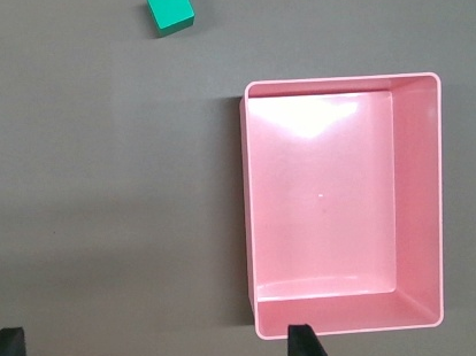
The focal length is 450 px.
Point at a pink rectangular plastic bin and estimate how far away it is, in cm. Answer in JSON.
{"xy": [343, 152], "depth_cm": 63.8}
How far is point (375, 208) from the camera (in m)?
0.647
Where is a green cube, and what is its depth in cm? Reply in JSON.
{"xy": [169, 5], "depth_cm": 57.2}
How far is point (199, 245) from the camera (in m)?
0.643
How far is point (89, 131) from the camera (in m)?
0.625
